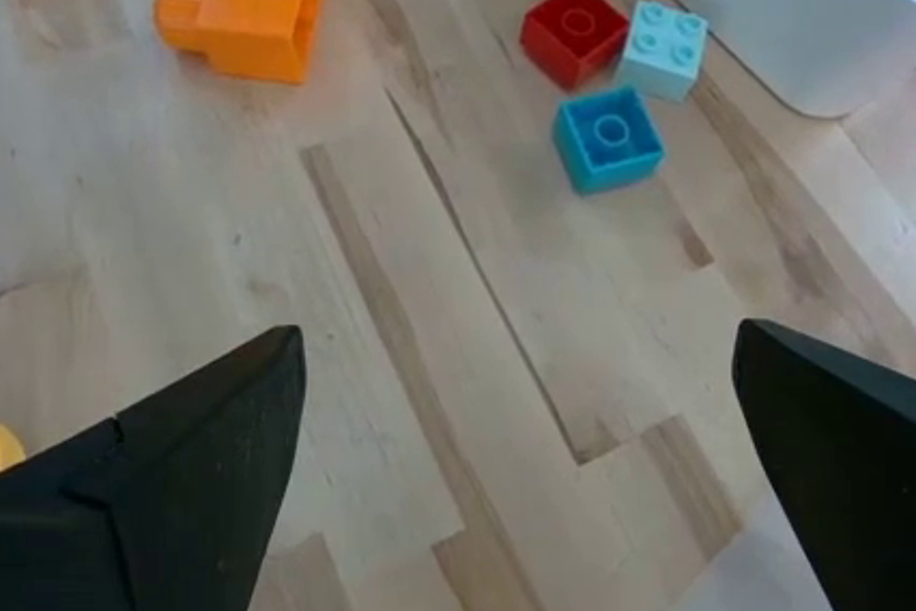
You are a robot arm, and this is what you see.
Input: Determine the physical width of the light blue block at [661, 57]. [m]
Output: 0.031 m
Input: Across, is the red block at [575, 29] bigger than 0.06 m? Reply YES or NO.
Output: NO
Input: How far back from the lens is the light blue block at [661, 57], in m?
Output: 0.287 m
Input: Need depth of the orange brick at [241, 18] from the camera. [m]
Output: 0.265 m
